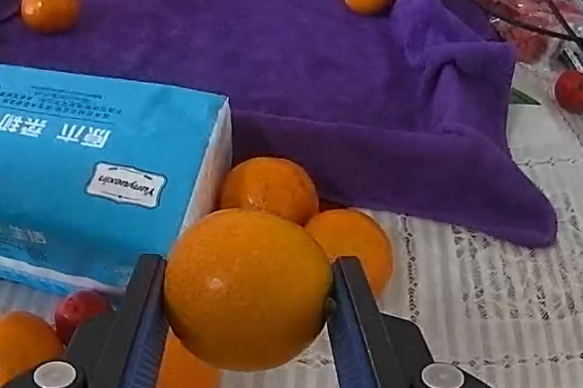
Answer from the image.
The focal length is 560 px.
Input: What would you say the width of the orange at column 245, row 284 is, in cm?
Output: 3 cm wide.
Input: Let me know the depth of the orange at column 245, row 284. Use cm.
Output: That's 10 cm.
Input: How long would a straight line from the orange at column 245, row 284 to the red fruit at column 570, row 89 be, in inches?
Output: 12 in
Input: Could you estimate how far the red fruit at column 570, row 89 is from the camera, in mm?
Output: It's 318 mm away.
